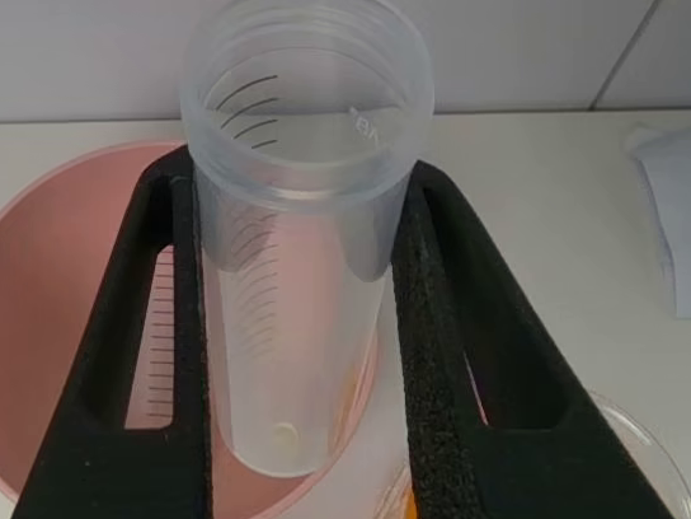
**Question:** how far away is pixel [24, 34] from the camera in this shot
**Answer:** About 0.340 m

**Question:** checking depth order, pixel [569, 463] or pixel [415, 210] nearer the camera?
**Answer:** Pixel [569, 463]

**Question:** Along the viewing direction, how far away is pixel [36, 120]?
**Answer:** About 0.395 m

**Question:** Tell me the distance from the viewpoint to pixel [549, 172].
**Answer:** About 0.417 m

